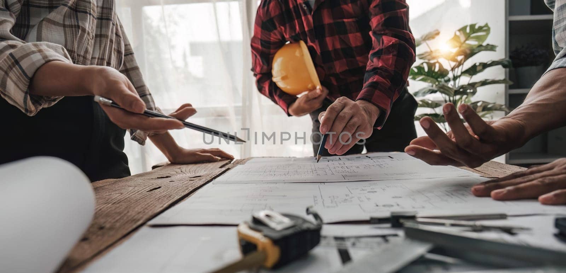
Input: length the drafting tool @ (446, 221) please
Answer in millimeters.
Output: 183 mm
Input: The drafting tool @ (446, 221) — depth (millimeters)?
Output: 420 mm
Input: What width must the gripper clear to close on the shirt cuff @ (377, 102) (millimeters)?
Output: 92 mm
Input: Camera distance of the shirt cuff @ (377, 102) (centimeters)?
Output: 88 cm
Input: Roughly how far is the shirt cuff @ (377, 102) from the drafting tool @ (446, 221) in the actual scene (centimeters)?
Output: 49 cm
